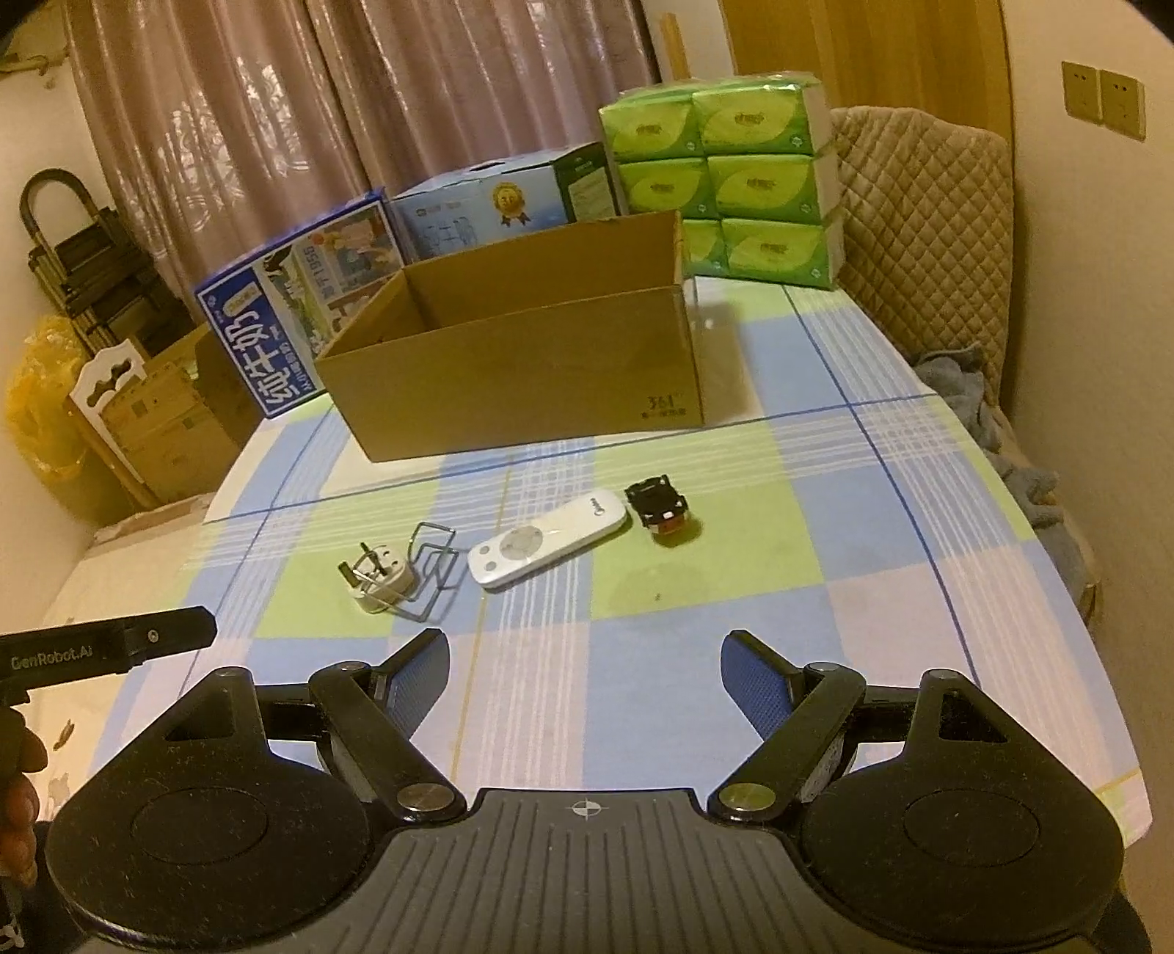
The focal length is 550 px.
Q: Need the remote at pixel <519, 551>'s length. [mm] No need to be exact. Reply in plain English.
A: A ruler laid along the remote at pixel <519, 551> would read about 116 mm.
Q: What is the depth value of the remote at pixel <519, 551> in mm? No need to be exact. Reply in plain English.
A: The distance between the lens and the remote at pixel <519, 551> is 372 mm.
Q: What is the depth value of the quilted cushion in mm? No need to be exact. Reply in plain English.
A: The quilted cushion is at a depth of 584 mm.
